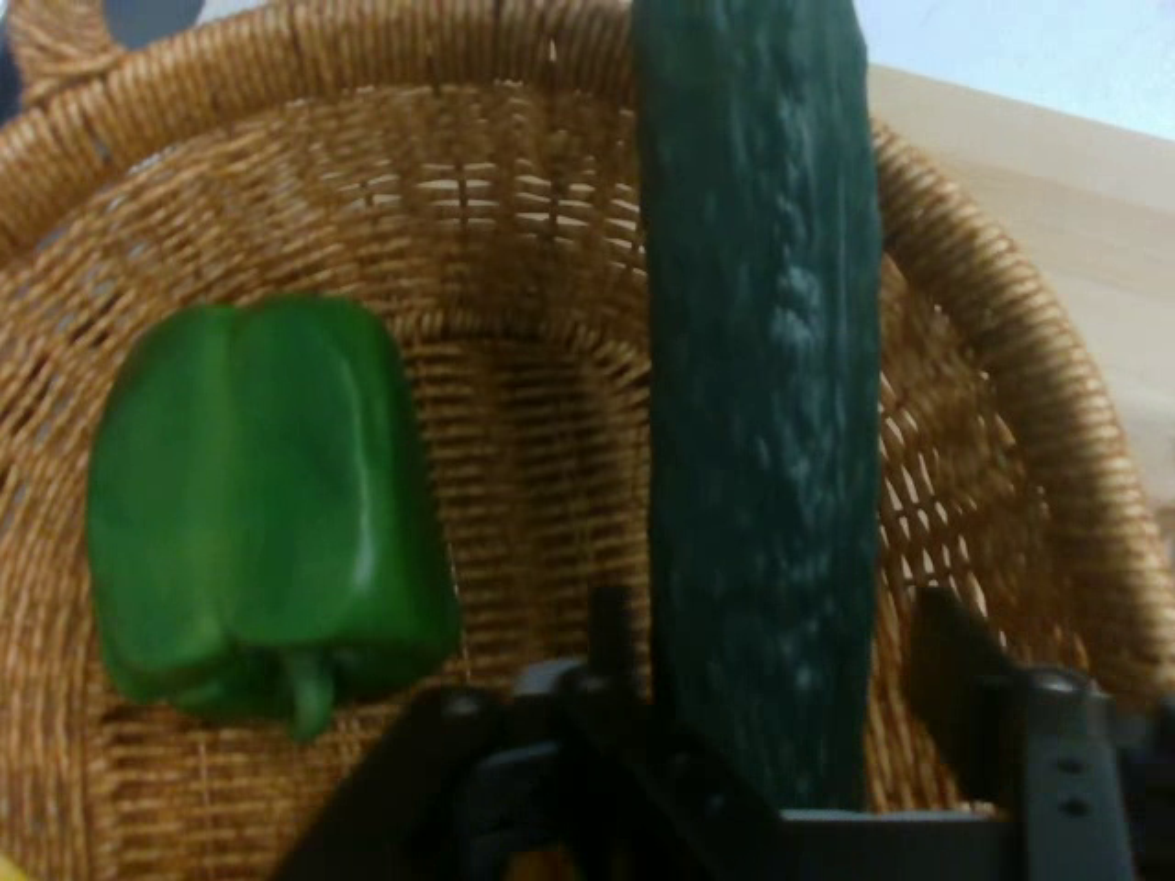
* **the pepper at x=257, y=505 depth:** 211mm.
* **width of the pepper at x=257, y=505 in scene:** 67mm.
